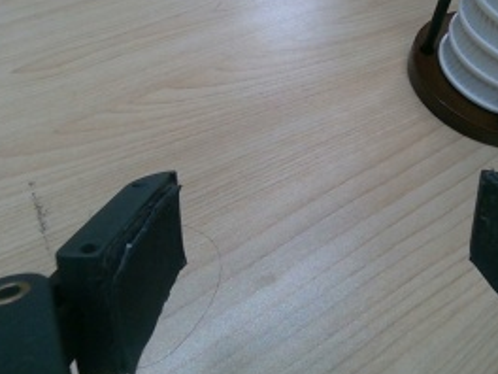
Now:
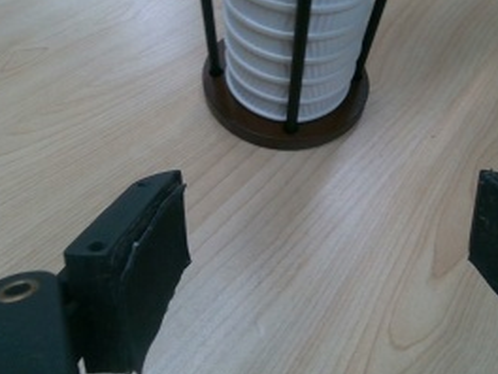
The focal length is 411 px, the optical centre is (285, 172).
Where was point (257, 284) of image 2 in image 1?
[455, 278]
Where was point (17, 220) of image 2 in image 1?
[218, 149]
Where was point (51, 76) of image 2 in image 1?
[258, 24]
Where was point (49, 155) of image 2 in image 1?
[252, 96]
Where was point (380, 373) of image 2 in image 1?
out of view
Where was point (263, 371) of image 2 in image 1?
[457, 373]
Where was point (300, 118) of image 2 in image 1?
out of view
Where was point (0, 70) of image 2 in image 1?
[213, 10]
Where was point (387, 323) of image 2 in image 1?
out of view
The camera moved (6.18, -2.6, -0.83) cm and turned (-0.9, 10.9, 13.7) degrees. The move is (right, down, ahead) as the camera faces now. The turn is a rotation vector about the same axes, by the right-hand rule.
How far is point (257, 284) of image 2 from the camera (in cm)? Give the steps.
Match in image 1: (455, 278)
Lens distortion: small
Without the rotation = (455, 278) rotated by (0.9, -10.9, -13.7) degrees = (387, 233)
Shift in x = 387 − 257 = 130 px
Pixels from centre = 387 − 285 = 102 px
Depth = (focal length × move right − pixels from centre × move ahead) / shift = (411 × 6.18 − 102 × (-0.83)) / 130 = (2539.98 − (-84.66)) / 130 = 2624.64 / 130 = 20.2 cm
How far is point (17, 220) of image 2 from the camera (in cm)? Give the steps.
Match in image 1: (218, 149)
Lens distortion: small
Without the rotation = (218, 149) rotated by (0.9, -10.9, -13.7) degrees = (130, 168)
Shift in x = 130 − 17 = 113 px
Pixels from centre = 130 − 285 = -155 px
Depth = (focal length × move right − pixels from centre × move ahead) / shift = (411 × 6.18 − (-155) × (-0.83)) / 113 = (2539.98 − 128.65) / 113 = 2411.33 / 113 = 21.3 cm
